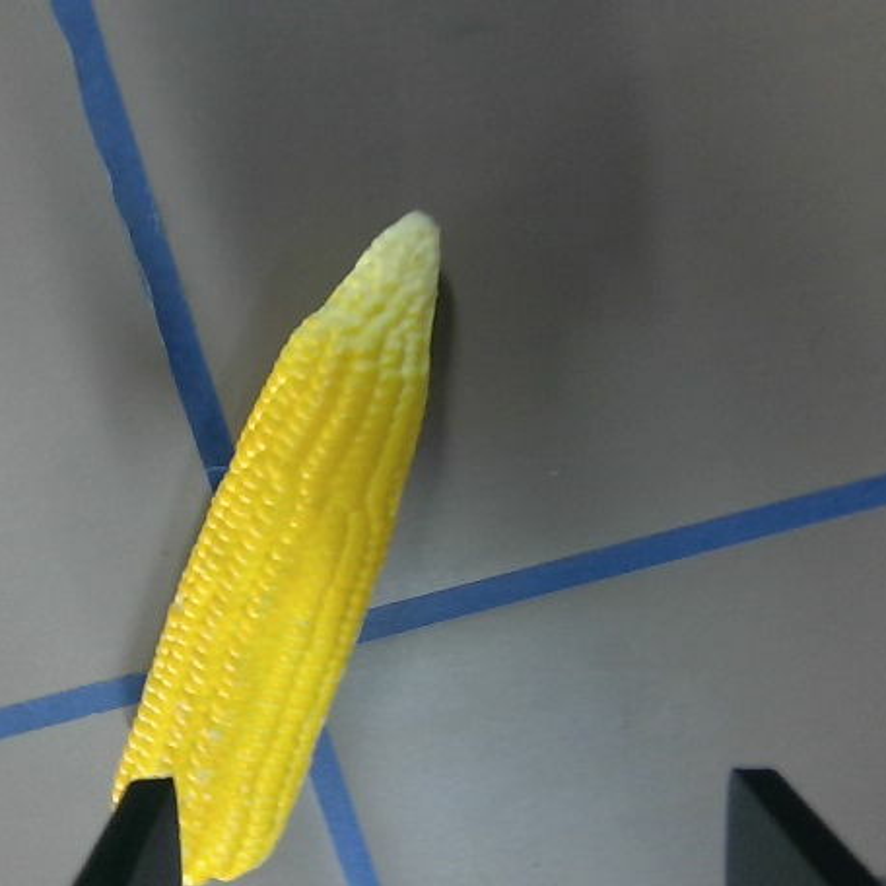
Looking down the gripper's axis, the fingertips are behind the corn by 6.3 cm.
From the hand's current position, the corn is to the left.
